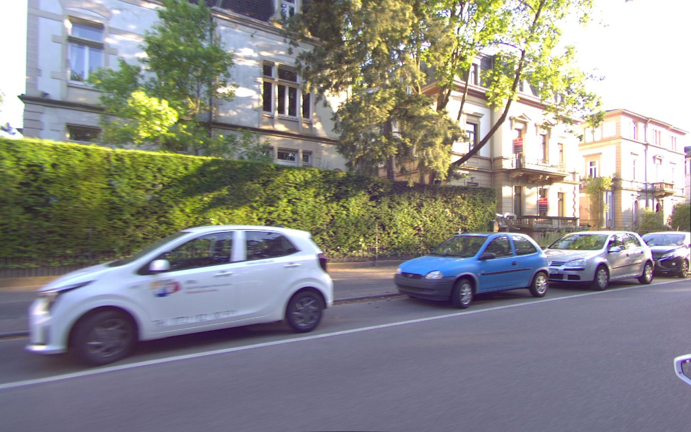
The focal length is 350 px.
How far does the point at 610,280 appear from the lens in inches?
360

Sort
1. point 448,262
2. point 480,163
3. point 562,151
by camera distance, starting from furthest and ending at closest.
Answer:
1. point 562,151
2. point 480,163
3. point 448,262

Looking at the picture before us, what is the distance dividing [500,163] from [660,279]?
15981 millimetres

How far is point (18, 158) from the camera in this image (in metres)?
8.13

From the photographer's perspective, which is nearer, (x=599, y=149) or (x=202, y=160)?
(x=202, y=160)

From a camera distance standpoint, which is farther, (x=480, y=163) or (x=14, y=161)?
(x=480, y=163)

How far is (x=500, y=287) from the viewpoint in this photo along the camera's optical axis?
317 inches

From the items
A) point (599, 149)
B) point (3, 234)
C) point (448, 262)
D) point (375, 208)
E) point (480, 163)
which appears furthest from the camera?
point (599, 149)

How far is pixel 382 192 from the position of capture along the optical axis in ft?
42.9

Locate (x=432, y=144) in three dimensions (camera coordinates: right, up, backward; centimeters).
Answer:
(297, 247, -1241)

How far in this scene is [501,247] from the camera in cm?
750

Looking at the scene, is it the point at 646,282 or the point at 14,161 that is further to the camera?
the point at 646,282

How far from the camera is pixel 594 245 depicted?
30.1ft

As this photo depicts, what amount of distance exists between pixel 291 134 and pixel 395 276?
11.9m

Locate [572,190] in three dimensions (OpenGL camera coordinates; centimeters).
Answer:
(1924, 228, -3038)

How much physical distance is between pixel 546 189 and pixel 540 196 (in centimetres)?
109

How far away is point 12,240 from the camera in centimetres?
802

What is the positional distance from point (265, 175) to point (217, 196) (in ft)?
5.08

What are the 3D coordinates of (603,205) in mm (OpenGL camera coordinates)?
(24858, 1286, -34493)

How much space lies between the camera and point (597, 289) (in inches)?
306

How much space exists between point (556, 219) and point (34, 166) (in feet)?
89.7

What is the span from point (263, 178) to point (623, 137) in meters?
39.2

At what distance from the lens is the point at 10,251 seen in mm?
7985
